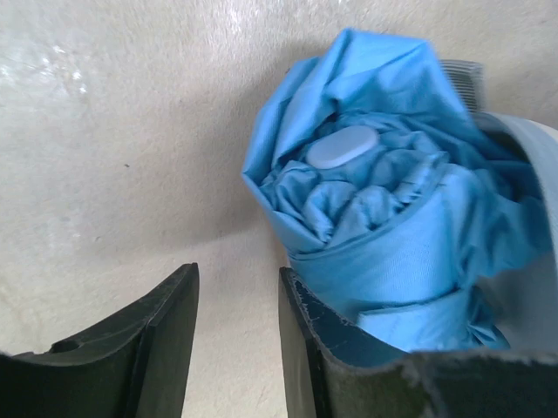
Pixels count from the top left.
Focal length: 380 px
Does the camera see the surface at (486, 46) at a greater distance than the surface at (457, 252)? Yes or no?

yes

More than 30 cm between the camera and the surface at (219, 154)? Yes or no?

no

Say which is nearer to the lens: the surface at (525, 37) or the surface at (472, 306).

the surface at (472, 306)

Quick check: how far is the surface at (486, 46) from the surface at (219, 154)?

12.7 cm

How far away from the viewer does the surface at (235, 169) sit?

16.3 cm

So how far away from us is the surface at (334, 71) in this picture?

12.0 cm

